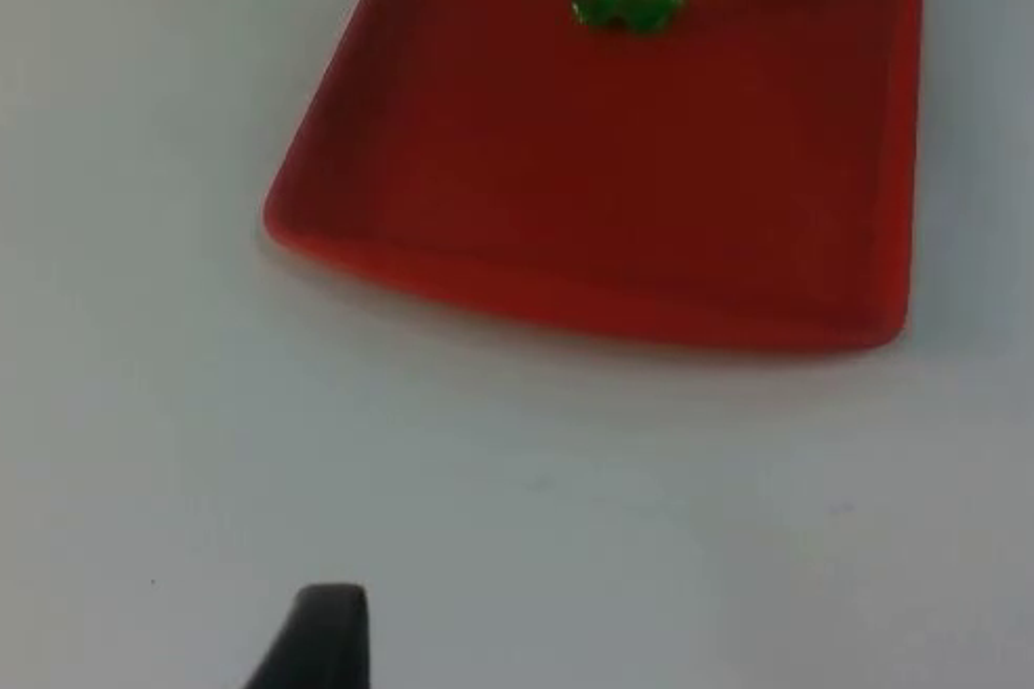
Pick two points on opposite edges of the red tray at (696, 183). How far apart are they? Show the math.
Actual size ≈ 25.2 cm
Edges: (351, 23), (915, 128)
Apparent size = √((915 − 351)² + (128 − 23)²) = 574 px
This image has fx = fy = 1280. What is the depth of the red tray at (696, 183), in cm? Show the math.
Distance from the camera = focal length × actual size / apparent size = 1280 × 25.2 / 574 = 56.2 cm
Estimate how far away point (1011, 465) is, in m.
0.455
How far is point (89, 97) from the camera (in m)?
0.599
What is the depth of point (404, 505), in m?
0.453
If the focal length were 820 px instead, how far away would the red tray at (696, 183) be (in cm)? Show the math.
Distance from the camera = focal length × actual size / apparent size = 820 × 25.2 / 574 = 36.0 cm
